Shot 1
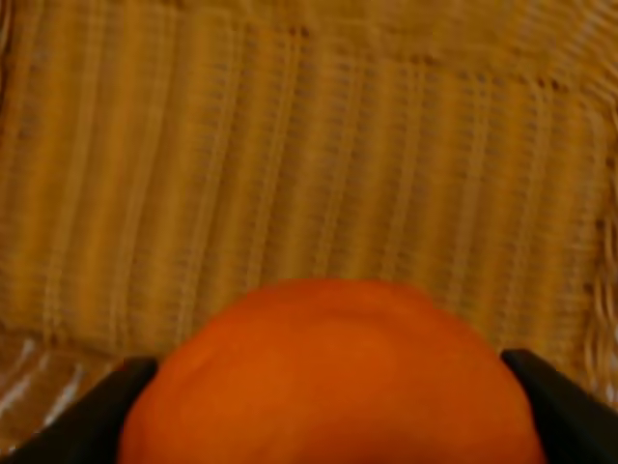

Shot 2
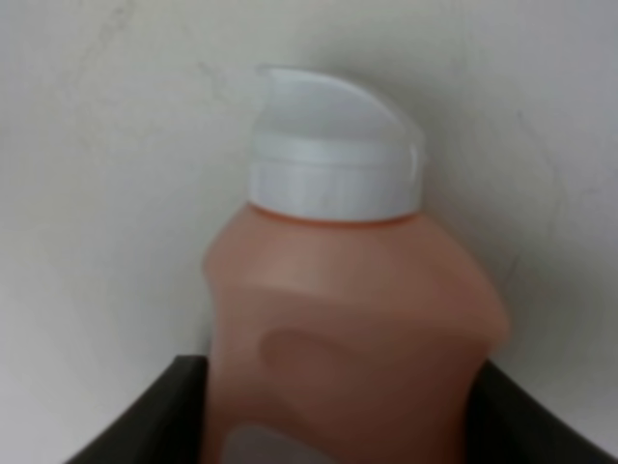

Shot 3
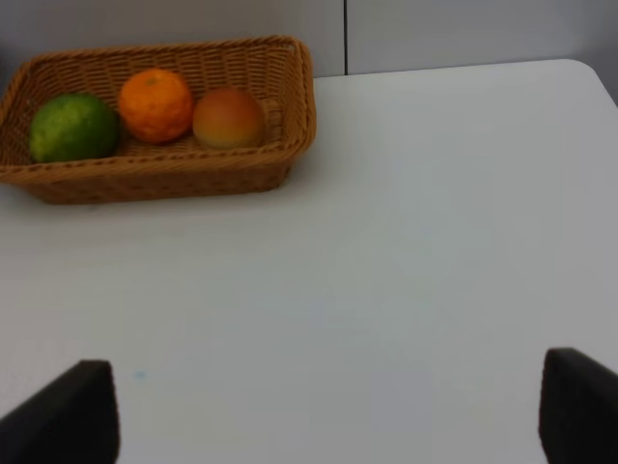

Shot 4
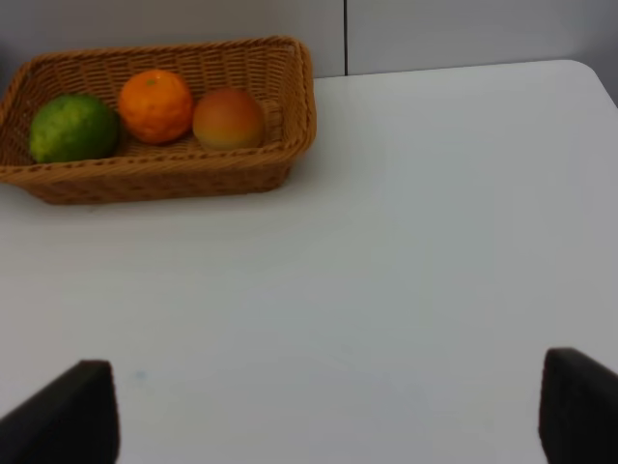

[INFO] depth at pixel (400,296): 46.2 centimeters
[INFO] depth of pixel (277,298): 47.0 centimeters
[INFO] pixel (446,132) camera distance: 59.9 centimeters
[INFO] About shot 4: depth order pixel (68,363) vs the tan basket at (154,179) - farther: The tan basket at (154,179)
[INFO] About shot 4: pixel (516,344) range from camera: 42.5 centimeters
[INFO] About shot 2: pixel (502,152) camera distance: 11.4 centimeters
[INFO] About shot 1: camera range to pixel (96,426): 10.6 centimeters
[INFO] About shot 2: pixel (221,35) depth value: 11.0 centimeters
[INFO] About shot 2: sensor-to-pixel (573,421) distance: 10.0 centimeters
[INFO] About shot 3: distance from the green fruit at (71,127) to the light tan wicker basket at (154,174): 10.3 centimeters
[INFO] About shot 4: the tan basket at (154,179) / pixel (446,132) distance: 29.6 centimeters
